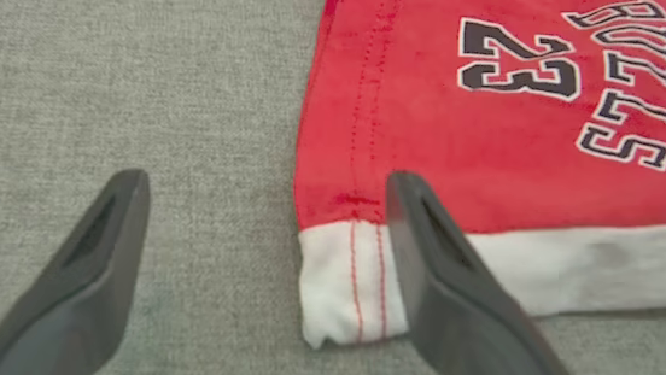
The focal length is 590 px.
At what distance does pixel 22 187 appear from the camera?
13.0 cm

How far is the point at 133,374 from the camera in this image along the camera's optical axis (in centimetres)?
11.6

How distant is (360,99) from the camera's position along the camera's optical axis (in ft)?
0.525

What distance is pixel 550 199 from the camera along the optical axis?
152mm

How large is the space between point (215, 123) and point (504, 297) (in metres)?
0.093

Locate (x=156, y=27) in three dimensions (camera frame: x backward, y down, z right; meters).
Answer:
(-0.166, -0.047, -0.051)

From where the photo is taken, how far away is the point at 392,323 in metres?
0.130

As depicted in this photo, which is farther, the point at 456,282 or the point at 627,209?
the point at 627,209

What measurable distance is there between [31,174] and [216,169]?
44 millimetres

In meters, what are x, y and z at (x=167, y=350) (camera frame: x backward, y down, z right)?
(-0.120, 0.034, -0.034)

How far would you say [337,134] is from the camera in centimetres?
15.3

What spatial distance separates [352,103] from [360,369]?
6.8cm

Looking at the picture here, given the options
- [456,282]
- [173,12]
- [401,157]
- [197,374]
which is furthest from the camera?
[173,12]

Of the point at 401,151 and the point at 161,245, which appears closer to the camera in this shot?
the point at 161,245

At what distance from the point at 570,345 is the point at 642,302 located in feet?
0.074

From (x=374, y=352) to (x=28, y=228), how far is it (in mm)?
81

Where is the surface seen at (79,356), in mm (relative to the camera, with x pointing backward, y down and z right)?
(-73, 22, -32)

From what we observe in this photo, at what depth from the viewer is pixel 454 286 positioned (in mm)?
83

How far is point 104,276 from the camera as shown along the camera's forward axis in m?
0.077

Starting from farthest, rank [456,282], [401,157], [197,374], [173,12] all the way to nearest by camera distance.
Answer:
1. [173,12]
2. [401,157]
3. [197,374]
4. [456,282]

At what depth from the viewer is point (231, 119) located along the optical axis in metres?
0.153

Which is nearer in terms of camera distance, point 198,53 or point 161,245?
point 161,245

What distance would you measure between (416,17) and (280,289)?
95mm
